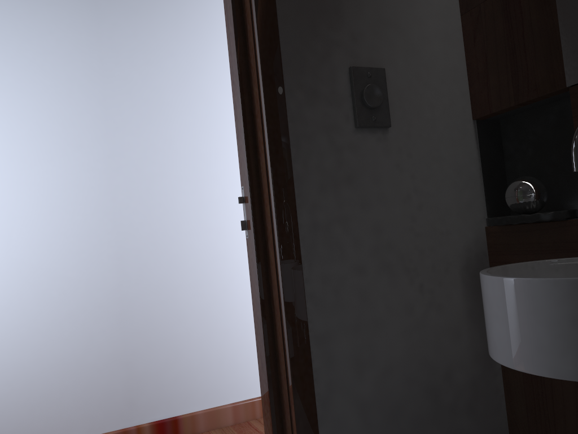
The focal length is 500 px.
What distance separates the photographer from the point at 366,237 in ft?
4.30

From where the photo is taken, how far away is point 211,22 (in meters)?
2.87

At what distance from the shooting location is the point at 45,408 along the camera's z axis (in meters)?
2.37

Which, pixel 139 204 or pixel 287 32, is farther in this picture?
pixel 139 204

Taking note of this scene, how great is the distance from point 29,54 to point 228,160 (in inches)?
44.0

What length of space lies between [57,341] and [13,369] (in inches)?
8.7

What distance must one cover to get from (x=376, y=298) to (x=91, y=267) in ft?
5.59

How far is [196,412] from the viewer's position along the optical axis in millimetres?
2645

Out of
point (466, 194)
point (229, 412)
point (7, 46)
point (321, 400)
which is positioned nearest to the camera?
point (321, 400)

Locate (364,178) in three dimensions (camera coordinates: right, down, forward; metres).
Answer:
(0.20, -0.10, 1.32)

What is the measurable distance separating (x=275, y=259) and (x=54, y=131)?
5.82 ft

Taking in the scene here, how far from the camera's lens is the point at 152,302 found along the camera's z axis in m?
2.61

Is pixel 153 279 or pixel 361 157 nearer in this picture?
pixel 361 157

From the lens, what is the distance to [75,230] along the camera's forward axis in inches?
97.9

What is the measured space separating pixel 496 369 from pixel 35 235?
6.87 ft

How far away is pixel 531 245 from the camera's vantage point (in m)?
1.33

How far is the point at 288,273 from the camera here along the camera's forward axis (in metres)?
1.21

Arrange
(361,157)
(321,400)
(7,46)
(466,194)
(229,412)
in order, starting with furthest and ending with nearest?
(229,412) → (7,46) → (466,194) → (361,157) → (321,400)

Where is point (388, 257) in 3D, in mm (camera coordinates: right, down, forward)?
(264, 107, 1332)

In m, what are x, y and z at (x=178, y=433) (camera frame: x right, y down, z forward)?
(-0.57, 1.12, 2.59)

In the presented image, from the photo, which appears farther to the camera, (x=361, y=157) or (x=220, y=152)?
(x=220, y=152)

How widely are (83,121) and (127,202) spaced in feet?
1.51

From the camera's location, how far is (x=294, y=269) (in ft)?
4.00
